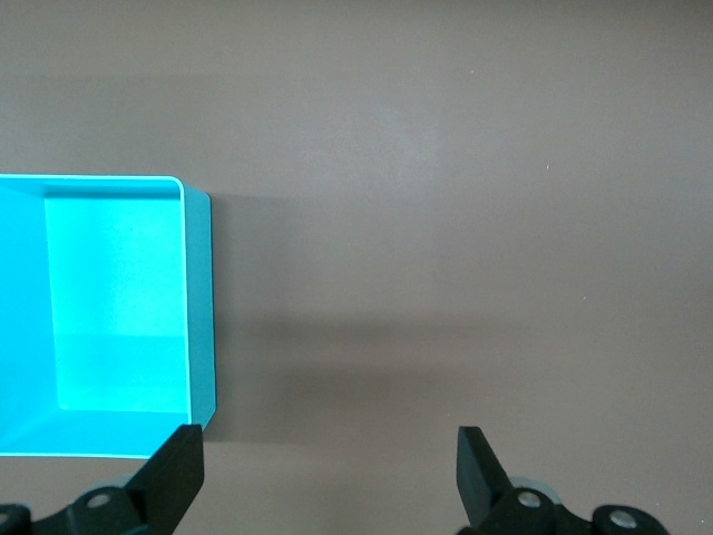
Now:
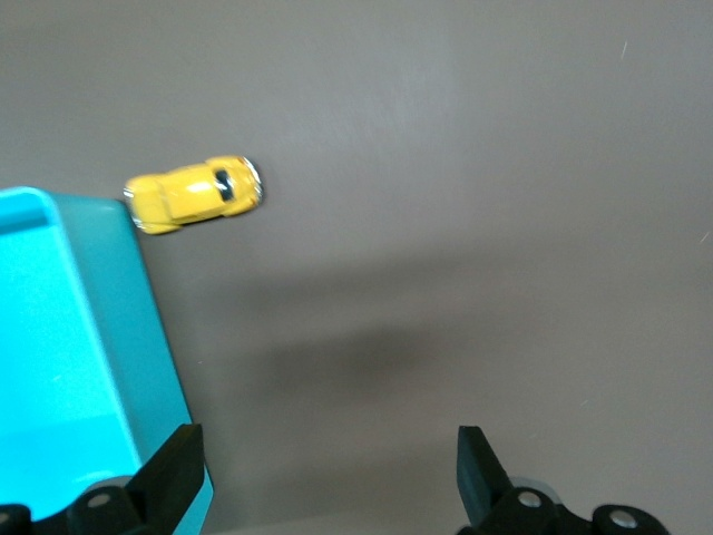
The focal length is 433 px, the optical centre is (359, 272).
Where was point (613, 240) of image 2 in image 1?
[525, 286]
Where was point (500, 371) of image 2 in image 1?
[436, 361]
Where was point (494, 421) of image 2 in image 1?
[426, 397]
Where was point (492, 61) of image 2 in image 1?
[464, 156]
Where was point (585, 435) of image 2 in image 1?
[488, 420]
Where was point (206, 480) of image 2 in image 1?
[218, 398]
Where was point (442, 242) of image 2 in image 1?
[412, 265]
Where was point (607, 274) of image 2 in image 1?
[518, 308]
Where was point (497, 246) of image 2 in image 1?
[448, 275]
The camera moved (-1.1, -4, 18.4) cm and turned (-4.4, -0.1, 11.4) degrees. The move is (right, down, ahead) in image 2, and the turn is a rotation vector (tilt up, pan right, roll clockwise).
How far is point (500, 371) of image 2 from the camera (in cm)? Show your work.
In image 1: (436, 361)
Lens distortion: small
Without the rotation = (436, 361) rotated by (4.4, 0.1, -11.4) degrees = (449, 310)
Disparity in y = 310 − 371 = -61 px
Pixels from centre = 310 − 272 = 38 px
Depth = (focal length × move down − pixels from centre × move ahead) ÷ disparity = (433 × (-4) − 38 × 18.4) ÷ (-61) = (-1732 − 699.2) ÷ (-61) = -2431.2 ÷ (-61) = 39.9 cm
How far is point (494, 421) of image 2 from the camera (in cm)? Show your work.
In image 1: (426, 397)
Lens distortion: small
Without the rotation = (426, 397) rotated by (4.4, 0.1, -11.4) degrees = (445, 347)
Disparity in y = 347 − 421 = -74 px
Pixels from centre = 347 − 272 = 75 px
Depth = (focal length × move down − pixels from centre × move ahead) ÷ disparity = (433 × (-4) − 75 × 18.4) ÷ (-74) = (-1732 − 1380) ÷ (-74) = -3112 ÷ (-74) = 42.1 cm
